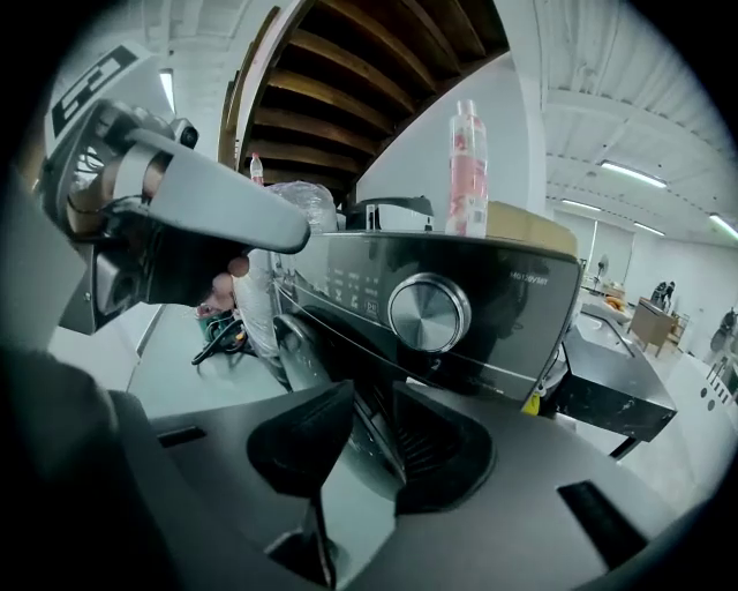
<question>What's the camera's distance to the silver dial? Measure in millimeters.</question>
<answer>127</answer>
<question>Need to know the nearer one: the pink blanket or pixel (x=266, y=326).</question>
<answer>pink blanket not found</answer>
